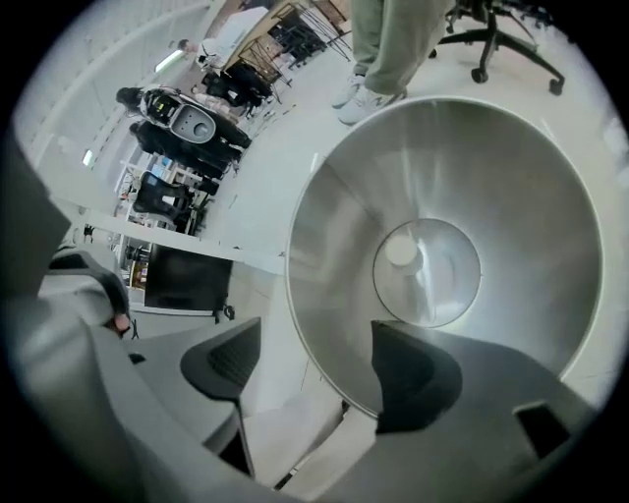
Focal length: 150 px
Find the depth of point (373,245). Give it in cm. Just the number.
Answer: 37.8
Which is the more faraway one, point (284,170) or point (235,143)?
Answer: point (235,143)
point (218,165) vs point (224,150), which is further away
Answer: point (218,165)
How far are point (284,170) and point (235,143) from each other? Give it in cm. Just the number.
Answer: 125.4
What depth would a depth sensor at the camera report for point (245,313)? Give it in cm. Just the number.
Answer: 71.5
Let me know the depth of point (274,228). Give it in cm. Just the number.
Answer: 67.6
